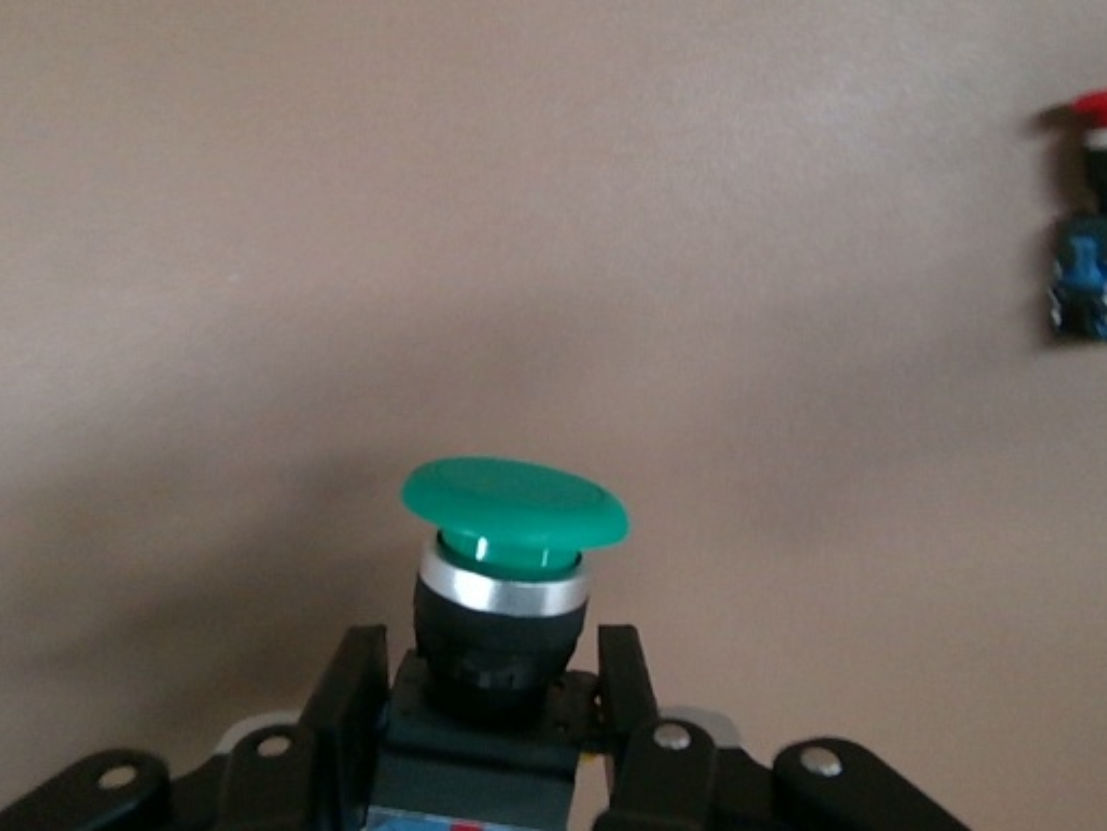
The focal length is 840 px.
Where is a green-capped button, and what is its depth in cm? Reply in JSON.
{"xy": [520, 522], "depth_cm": 13.3}
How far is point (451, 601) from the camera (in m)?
0.132
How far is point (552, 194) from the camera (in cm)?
27.7
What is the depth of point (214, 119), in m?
0.275
